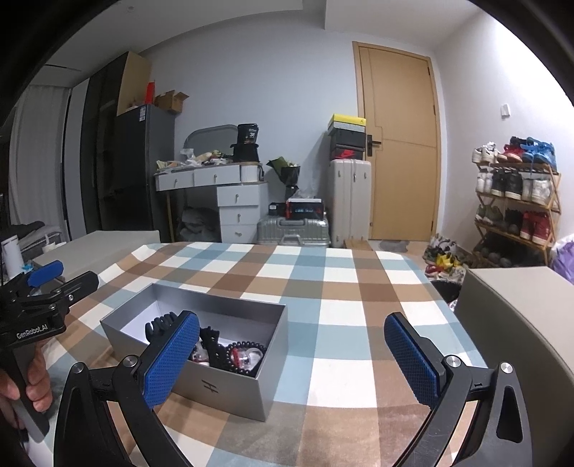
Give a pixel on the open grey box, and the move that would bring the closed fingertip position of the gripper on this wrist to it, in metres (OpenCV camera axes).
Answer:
(229, 388), offset (-0.047, 0.065, 0.004)

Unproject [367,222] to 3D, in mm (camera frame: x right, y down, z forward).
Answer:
(555, -201, 1586)

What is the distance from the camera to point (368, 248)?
1382 millimetres

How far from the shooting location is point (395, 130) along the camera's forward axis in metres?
1.779

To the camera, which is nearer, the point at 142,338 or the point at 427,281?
the point at 142,338

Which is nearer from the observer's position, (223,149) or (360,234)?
(360,234)

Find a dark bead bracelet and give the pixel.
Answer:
[248,355]

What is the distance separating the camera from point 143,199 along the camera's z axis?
1635 mm

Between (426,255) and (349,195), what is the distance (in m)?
0.798

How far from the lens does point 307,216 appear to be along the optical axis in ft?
4.635

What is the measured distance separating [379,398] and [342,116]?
1734mm

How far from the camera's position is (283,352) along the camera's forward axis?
205 millimetres

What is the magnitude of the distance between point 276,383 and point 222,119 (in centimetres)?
228.3

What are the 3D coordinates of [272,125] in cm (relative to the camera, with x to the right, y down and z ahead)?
(-19.1, -116.0, 185.1)

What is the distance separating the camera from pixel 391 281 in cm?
38.5

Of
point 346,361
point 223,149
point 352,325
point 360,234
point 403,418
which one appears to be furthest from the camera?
point 223,149

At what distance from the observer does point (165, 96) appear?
1612mm

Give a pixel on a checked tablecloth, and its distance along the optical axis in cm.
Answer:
[341, 287], 37.2 cm

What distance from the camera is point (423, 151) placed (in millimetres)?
1810

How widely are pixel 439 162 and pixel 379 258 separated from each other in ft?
6.807
